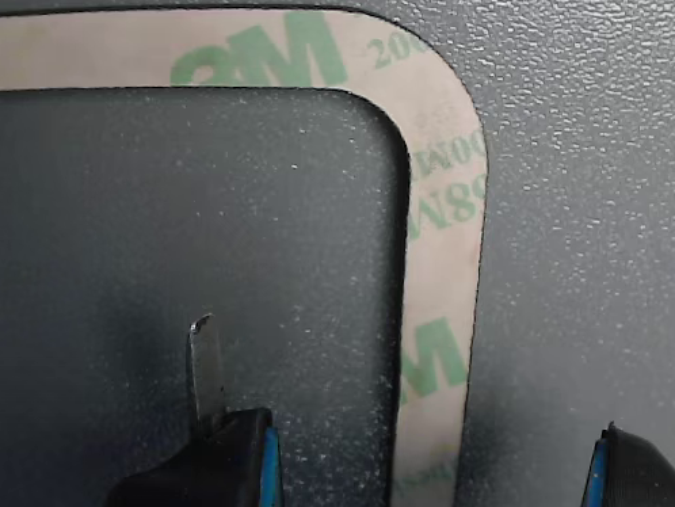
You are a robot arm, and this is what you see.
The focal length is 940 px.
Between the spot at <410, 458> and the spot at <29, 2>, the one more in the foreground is the spot at <29, 2>.
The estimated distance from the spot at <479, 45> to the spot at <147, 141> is 0.049m.
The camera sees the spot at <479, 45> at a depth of 0.127m.
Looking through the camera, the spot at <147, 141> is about 0.131m away.
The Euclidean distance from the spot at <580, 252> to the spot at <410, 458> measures 0.043m.
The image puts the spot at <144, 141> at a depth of 0.131m.
